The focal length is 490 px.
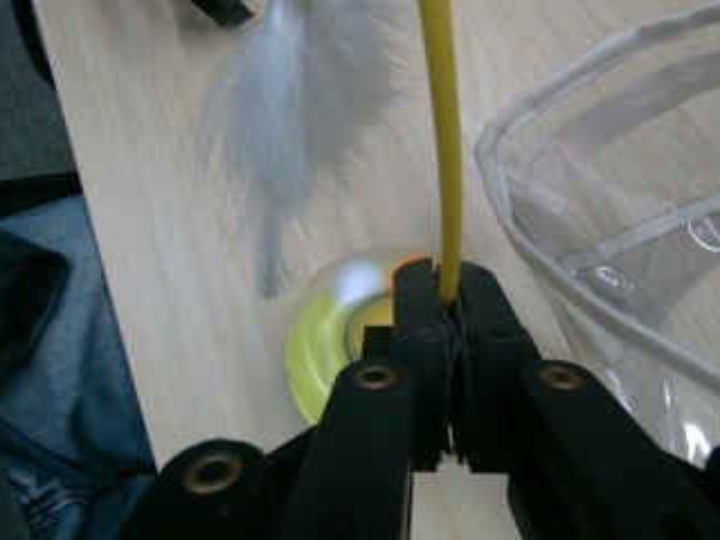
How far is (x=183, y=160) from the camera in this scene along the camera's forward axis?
0.297 m

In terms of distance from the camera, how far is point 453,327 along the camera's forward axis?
9.3 cm

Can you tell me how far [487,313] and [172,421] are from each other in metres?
0.221

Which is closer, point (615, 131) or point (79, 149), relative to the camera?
point (615, 131)

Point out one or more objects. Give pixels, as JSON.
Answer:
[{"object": "white feather", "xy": [286, 124]}]

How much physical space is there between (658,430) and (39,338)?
0.348 meters

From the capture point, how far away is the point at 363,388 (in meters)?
0.071

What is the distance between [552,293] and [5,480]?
312 mm

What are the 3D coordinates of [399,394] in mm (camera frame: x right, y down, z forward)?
(6, 18, 69)

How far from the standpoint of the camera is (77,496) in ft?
0.957

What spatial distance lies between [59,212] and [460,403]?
1.043 feet

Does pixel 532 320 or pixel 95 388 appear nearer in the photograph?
pixel 532 320

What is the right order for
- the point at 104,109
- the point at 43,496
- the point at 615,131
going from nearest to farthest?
the point at 615,131 < the point at 43,496 < the point at 104,109

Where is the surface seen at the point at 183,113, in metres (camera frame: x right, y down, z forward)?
(-0.106, -0.095, 0.304)

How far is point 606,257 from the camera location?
0.918 feet

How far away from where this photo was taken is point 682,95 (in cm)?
20.8

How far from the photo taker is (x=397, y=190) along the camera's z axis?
292 millimetres

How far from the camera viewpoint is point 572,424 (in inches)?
2.39
